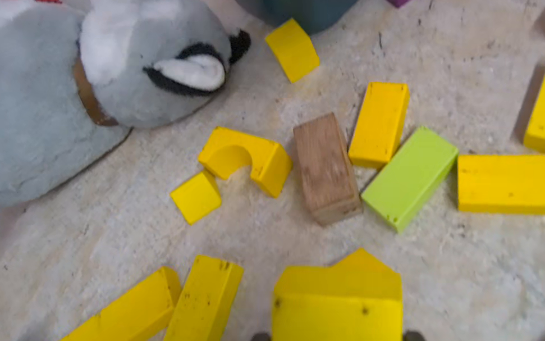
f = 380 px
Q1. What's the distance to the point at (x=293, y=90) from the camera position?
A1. 31.3 cm

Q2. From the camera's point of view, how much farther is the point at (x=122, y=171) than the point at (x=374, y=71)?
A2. 6.6 cm

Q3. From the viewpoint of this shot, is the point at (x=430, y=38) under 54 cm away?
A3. Yes

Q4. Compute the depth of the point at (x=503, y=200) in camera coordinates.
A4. 19.4 cm

